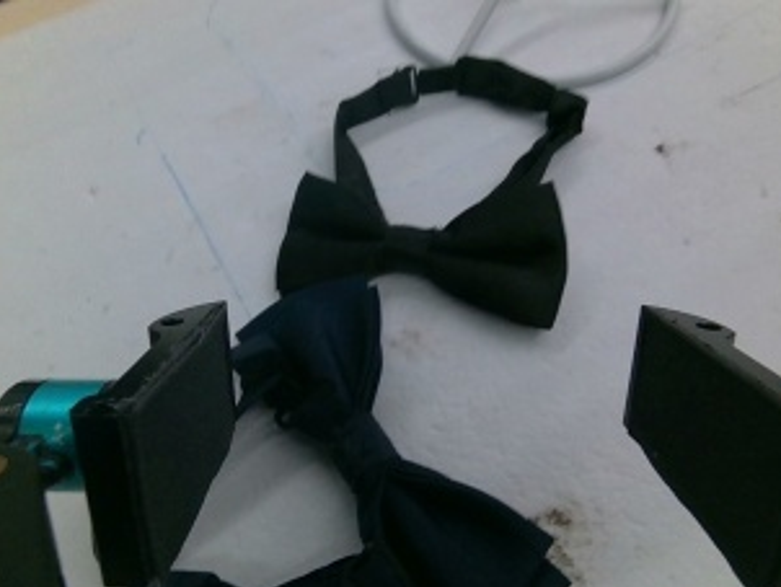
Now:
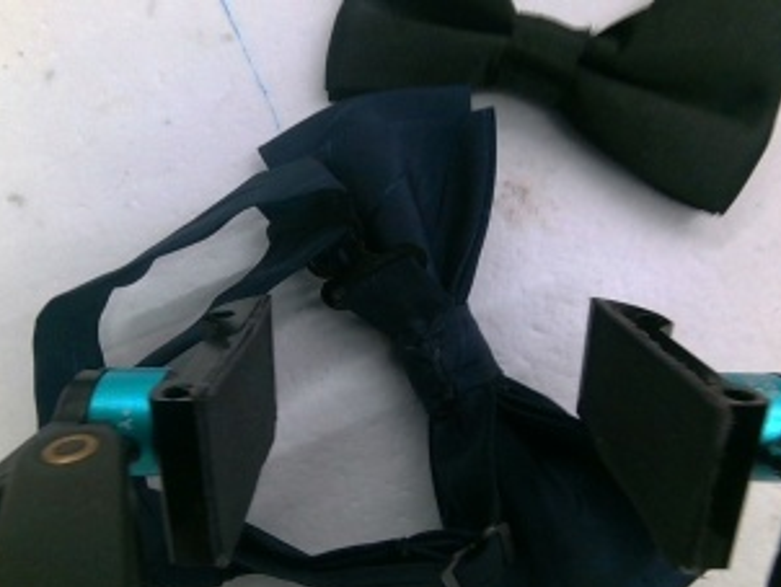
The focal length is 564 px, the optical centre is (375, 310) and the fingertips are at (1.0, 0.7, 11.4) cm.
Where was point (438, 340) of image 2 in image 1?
[349, 438]
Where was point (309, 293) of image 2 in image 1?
[271, 424]
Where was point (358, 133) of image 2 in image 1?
[294, 313]
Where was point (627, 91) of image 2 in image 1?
[464, 261]
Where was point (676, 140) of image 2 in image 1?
[504, 286]
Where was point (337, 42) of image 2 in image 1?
[281, 260]
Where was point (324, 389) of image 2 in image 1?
[287, 488]
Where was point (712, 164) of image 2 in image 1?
[533, 296]
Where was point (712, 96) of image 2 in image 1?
[520, 255]
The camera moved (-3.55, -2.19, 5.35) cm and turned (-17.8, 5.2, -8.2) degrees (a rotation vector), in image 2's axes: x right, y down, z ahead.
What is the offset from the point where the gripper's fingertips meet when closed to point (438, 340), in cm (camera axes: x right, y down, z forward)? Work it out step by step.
Match in image 1: (349, 438)
Lens distortion: small
Without the rotation = (349, 438) rotated by (17.8, -5.2, 8.2) degrees = (293, 253)
Disparity in x = 293 − 438 = -145 px
Pixels from centre = 293 − 375 = -82 px
Depth = (focal length × move right − pixels from centre × move ahead) ÷ disparity = (564 × (-3.55) − (-82) × 5.35) ÷ (-145) = (-2002.2 − (-438.7)) ÷ (-145) = -1563.5 ÷ (-145) = 10.8 cm
Right of the camera = (x − centre x) × depth ÷ focal length = (438 − 375) × 10.8 ÷ 564 = 1.2 cm
Down from the camera = (y − centre y) × depth ÷ focal length = (340 − 310) × 10.8 ÷ 564 = 0.6 cm
Offset = (right, down, depth) − fingertips = (1.2, 0.6, 10.8) − (1.0, 0.7, 11.4) = (0.2, -0.1, -0.6) cm
Between the fingers? yes
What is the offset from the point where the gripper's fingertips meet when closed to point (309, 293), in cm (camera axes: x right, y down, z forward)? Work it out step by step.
Match in image 1: (271, 424)
Lens distortion: small
Without the rotation = (271, 424) rotated by (17.8, -5.2, 8.2) degrees = (215, 228)
Disparity in x = 215 − 309 = -94 px
Pixels from centre = 215 − 375 = -160 px
Depth = (focal length × move right − pixels from centre × move ahead) ÷ disparity = (564 × (-3.55) − (-160) × 5.35) ÷ (-94) = (-2002.2 − (-856)) ÷ (-94) = -1146.2 ÷ (-94) = 12.2 cm
Right of the camera = (x − centre x) × depth ÷ focal length = (309 − 375) × 12.2 ÷ 564 = -1.4 cm
Down from the camera = (y − centre y) × depth ÷ focal length = (293 − 310) × 12.2 ÷ 564 = -0.4 cm
Offset = (right, down, depth) − fingertips = (-1.4, -0.4, 12.2) − (1.0, 0.7, 11.4) = (-2.4, -1.1, 0.8) cm
Between the fingers? maybe
